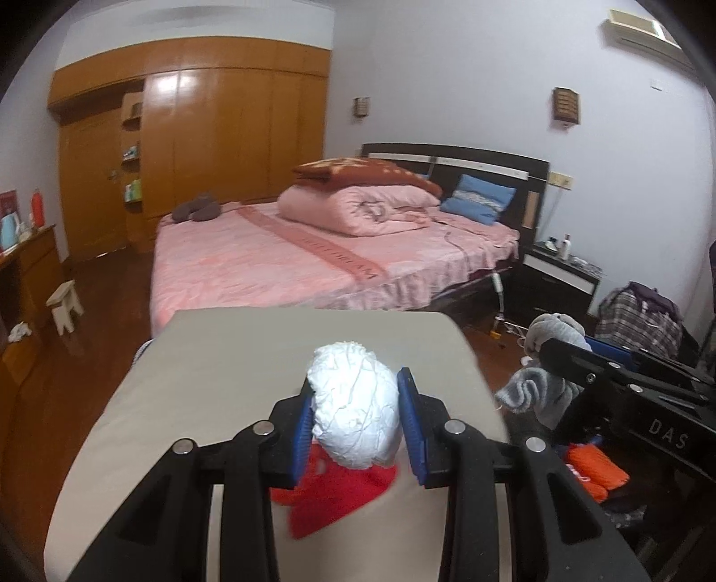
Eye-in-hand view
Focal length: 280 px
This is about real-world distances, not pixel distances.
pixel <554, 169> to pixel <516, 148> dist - 32.1 centimetres
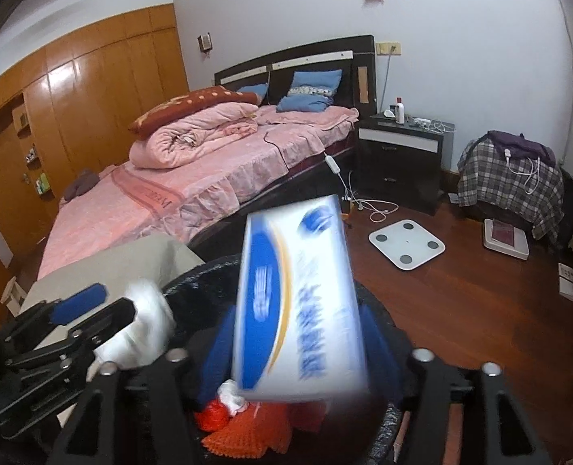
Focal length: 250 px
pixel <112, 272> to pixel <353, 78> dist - 166.0 centimetres
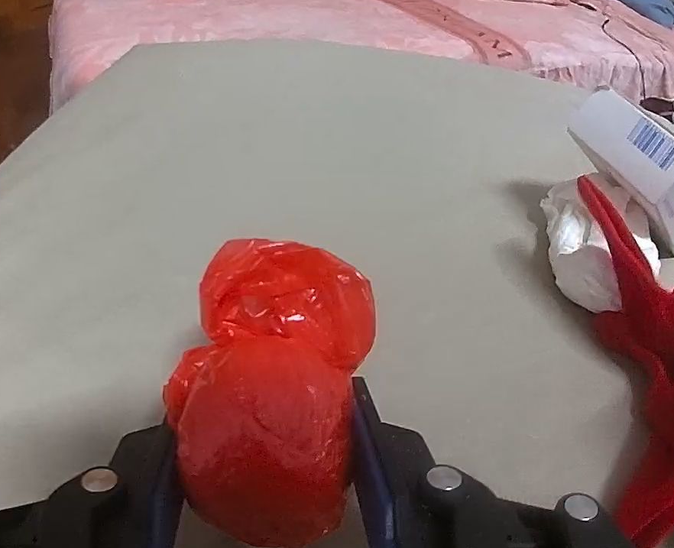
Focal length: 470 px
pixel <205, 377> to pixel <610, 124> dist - 18.6 centimetres
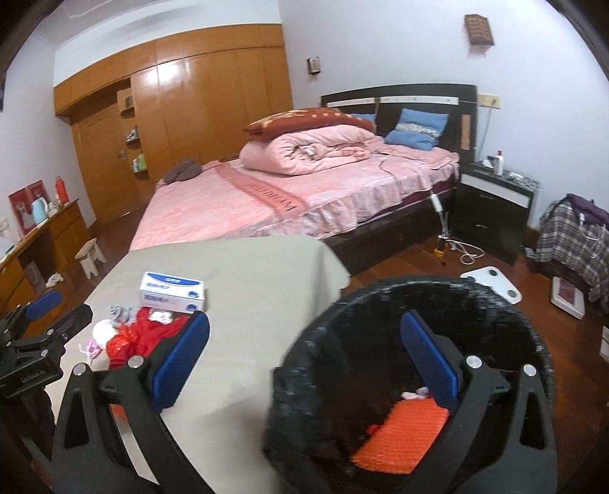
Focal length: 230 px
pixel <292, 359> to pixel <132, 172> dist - 383.6 centimetres
